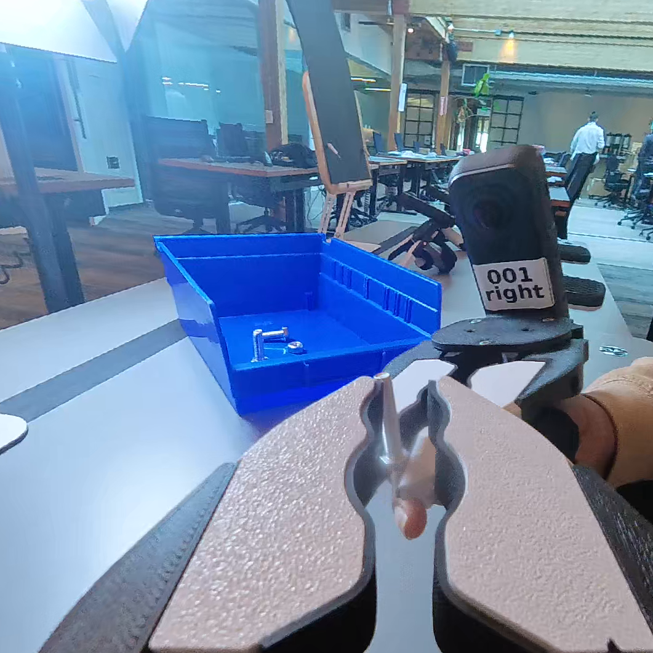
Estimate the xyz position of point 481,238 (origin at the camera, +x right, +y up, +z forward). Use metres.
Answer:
(0.081, 0.043, 0.254)

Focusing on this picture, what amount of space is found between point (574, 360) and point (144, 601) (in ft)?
0.609

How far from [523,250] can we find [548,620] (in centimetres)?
21.6

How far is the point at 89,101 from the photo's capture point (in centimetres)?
554.4

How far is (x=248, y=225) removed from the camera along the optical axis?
191.03 inches

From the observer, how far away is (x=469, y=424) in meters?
0.101

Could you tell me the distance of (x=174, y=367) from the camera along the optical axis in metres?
0.543

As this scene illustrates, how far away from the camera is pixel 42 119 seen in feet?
16.070

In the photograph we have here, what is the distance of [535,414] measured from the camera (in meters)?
0.180

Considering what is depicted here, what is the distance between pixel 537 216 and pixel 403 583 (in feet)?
0.674

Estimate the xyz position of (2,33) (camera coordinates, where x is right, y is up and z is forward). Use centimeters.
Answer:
(-30.1, 27.1, 60.1)

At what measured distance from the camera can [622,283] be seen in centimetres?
370.9

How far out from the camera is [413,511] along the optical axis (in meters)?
0.195

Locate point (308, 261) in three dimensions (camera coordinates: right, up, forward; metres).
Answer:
(-0.016, 0.081, 0.712)

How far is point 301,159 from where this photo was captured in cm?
409.4
